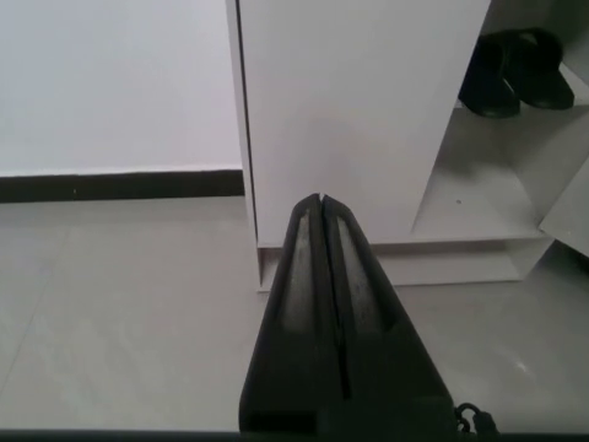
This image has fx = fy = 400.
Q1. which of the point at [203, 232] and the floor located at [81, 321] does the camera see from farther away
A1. The point at [203, 232]

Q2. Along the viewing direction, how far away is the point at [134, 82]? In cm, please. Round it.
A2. Approx. 59 cm

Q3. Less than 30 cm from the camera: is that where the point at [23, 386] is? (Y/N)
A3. N

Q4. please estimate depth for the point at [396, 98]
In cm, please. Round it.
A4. Approx. 39 cm

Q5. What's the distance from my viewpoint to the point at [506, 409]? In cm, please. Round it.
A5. Approx. 54 cm

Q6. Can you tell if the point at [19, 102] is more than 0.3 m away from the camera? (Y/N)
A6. Y

